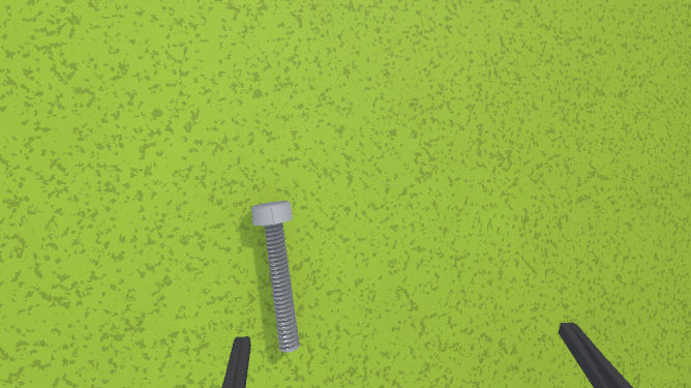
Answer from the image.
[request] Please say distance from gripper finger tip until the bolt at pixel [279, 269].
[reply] 5.3cm.
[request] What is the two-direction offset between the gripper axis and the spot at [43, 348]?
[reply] 11.8cm to the left / 2.2cm down.
